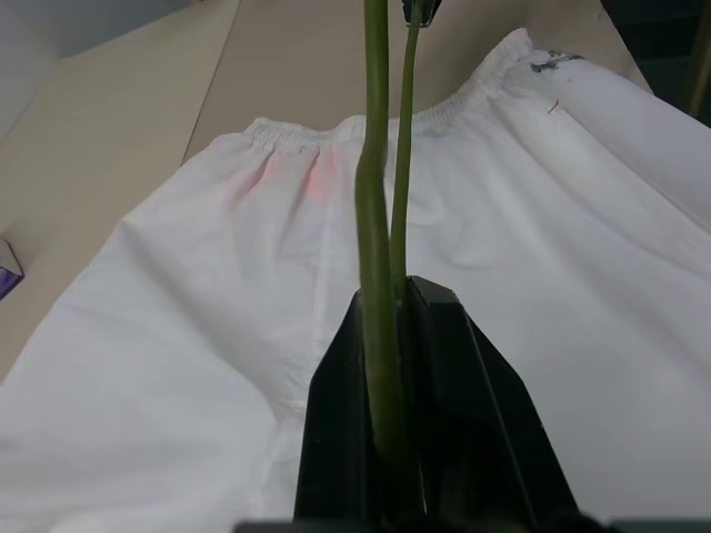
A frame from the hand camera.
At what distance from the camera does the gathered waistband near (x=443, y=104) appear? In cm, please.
That's 29.9cm.
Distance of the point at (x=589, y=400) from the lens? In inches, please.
Approximately 7.0in.
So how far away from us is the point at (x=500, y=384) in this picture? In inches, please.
Maybe 2.5in.
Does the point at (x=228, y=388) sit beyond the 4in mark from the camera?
Yes.
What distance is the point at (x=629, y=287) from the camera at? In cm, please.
19.6cm, roughly.
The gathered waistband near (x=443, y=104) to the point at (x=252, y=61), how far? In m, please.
Just about 0.266m.
